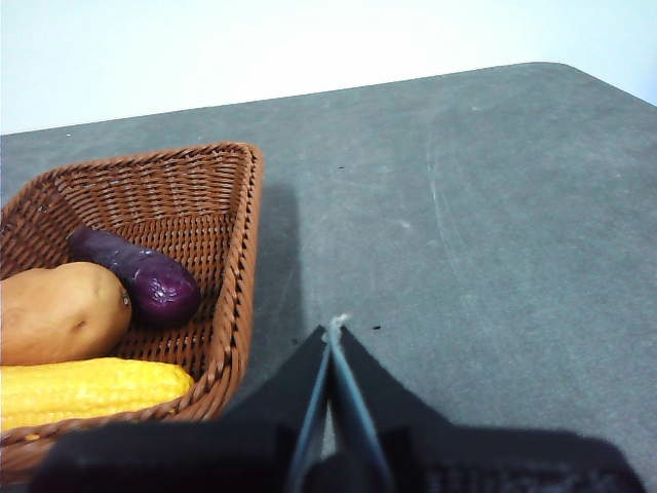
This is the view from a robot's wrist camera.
1. Is the gap between the camera and the potato @ (61,311) smaller than 10 centimeters? Answer in JSON.
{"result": false}
2. Is the gap between the camera and the spot at pixel (475,330) smaller than 70 centimeters? Answer in JSON.
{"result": true}
3. Is the gap between the camera and the basket @ (196,196) smaller than 20 centimeters? Answer in JSON.
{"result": false}
4. Is the gap between the camera and the purple eggplant @ (139,275) smaller than 50 centimeters? Answer in JSON.
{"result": true}
5. Is the gap between the camera and the spot at pixel (170,44) smaller than 30 centimeters? Answer in JSON.
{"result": false}
